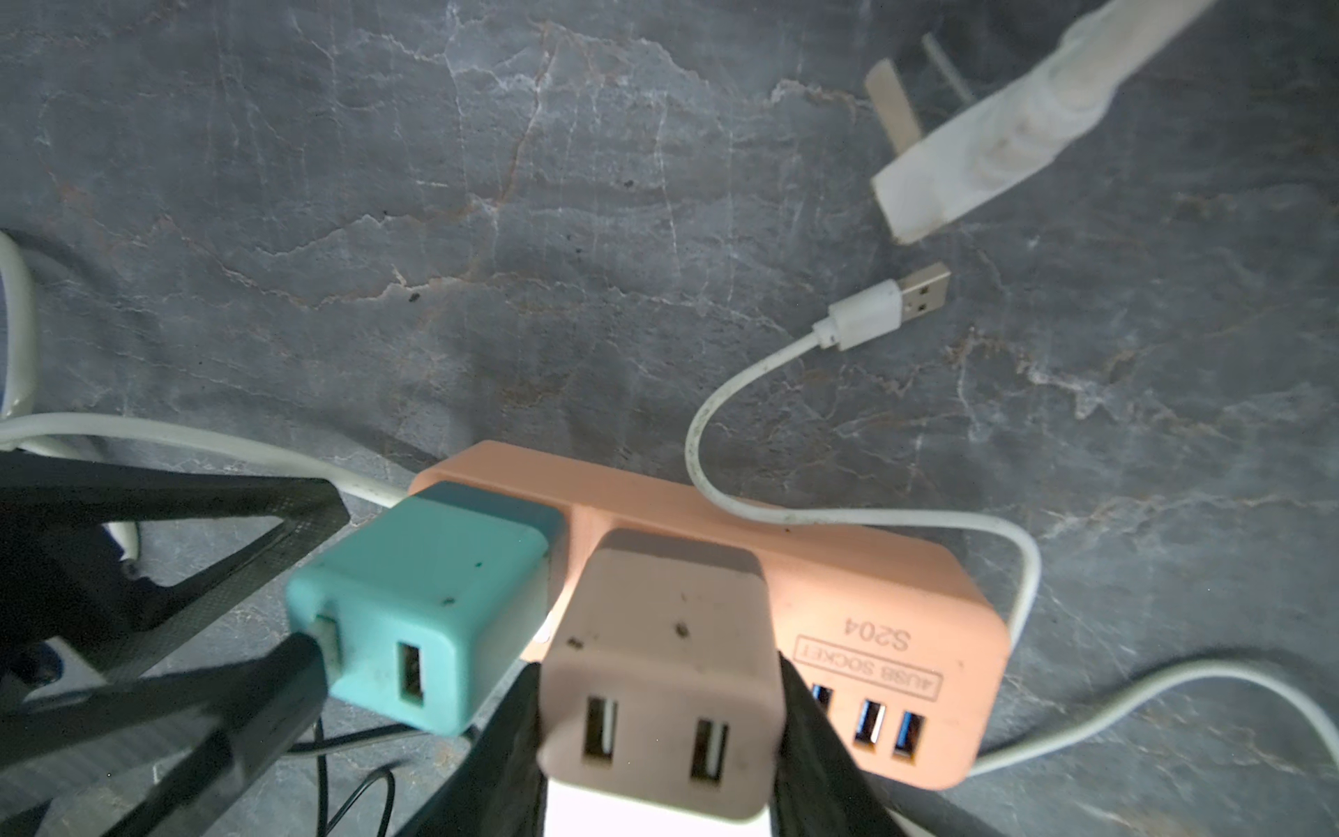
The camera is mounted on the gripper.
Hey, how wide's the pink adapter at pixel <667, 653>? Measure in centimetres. Somewhere near 3.7 centimetres.
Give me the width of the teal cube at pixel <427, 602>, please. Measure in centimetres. Maybe 4.6 centimetres.
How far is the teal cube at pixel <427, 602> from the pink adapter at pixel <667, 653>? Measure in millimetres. It's about 46 millimetres.
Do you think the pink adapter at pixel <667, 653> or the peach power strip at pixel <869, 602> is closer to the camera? It's the pink adapter.
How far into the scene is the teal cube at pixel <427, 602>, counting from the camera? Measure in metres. I'd say 0.088 metres.
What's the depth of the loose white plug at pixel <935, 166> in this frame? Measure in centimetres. I'd estimate 8.9 centimetres.
